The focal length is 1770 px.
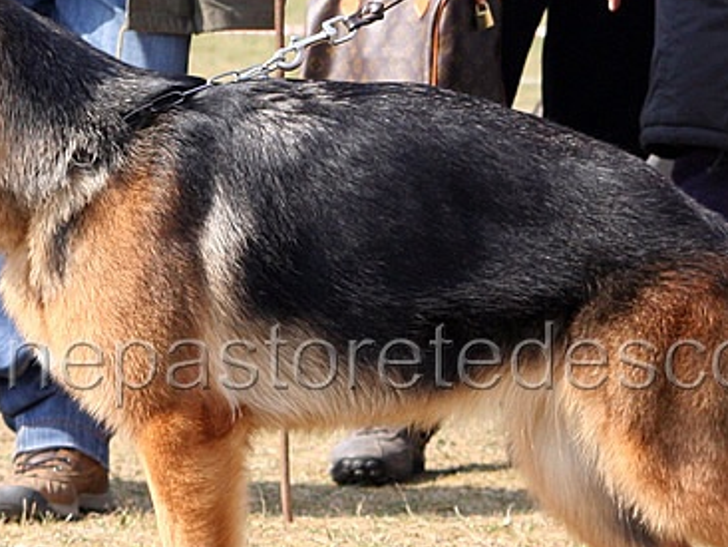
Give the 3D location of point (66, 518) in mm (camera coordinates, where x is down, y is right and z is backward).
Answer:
(707, -859, -5092)

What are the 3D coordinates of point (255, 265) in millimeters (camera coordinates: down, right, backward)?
(-16, -219, -3581)

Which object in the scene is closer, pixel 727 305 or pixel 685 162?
pixel 727 305

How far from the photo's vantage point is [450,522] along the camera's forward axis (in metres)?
5.12

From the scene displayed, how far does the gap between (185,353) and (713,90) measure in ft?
7.04

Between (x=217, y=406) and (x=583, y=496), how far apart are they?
2.78 ft

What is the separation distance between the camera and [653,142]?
16.9 feet

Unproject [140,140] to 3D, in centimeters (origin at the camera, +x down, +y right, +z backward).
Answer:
(-28, -46, -367)

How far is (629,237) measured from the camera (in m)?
3.49

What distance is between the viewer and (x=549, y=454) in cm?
384

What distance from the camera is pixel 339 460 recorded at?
5551 millimetres

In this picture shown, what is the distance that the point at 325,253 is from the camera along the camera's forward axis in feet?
11.8

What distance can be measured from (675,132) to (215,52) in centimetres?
1177

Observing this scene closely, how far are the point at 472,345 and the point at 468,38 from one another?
1.72 meters

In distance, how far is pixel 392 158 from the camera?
363 centimetres

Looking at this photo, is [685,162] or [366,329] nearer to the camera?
[366,329]

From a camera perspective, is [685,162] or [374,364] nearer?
[374,364]

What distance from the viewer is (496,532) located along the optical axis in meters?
5.00

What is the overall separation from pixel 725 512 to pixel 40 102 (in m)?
1.62

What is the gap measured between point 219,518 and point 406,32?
1928mm

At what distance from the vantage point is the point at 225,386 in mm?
3601
